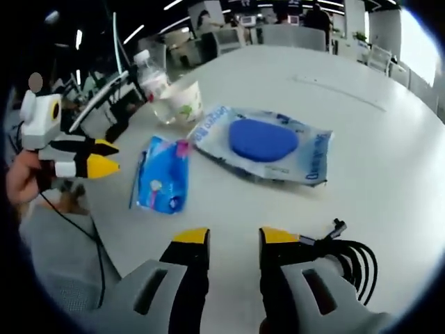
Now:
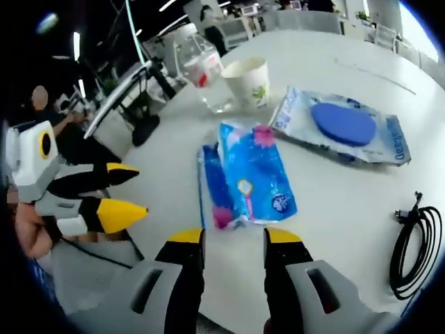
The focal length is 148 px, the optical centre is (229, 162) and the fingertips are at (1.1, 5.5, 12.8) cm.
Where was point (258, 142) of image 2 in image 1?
[177, 153]
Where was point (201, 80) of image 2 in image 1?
[150, 97]
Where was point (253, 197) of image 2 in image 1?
[158, 194]
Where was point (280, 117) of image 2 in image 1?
[197, 132]
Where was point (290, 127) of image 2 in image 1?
[203, 141]
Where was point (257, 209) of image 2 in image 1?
[157, 202]
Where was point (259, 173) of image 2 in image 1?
[168, 177]
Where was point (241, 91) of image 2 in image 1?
[172, 109]
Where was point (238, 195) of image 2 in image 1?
[148, 190]
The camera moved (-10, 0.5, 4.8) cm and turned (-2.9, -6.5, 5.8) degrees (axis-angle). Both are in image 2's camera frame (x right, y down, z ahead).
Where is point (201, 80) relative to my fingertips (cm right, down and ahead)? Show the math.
Match in image 1: (150, 97)
Lens distortion: too large to triangulate
Estimated depth ≈ 20.7 cm
Right of the camera ≈ -4.5 cm
Down from the camera ≈ -13.2 cm
From the fingertips = (right, down, depth) - fingertips = (-4.5, -13.2, 20.7) - (1.1, 5.5, 12.8) = (-5.6, -18.7, 7.9) cm
If I closed now, would that point be between the fingertips? no
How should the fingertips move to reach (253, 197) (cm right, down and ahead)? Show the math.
Match in image 1: (158, 194)
Lens distortion: too large to triangulate
Estimated depth ≈ 15.1 cm
Right of the camera = (x - centre x) · depth / focal length = (253 - 229) · 15.1 / 148 = 2.4 cm
Down from the camera = (y - centre y) · depth / focal length = (197 - 162) · 15.1 / 148 = 3.6 cm
From the fingertips = (right, down, depth) - fingertips = (2.4, 3.6, 15.1) - (1.1, 5.5, 12.8) = (1.3, -1.9, 2.3) cm
If I closed now, would that point be between the fingertips? no
